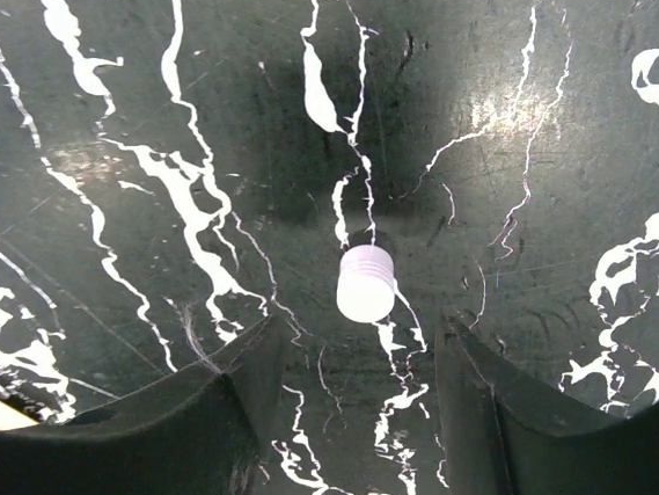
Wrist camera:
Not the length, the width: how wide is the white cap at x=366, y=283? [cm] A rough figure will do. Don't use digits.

Two centimetres.

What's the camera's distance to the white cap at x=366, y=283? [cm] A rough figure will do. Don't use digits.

Seventeen centimetres.

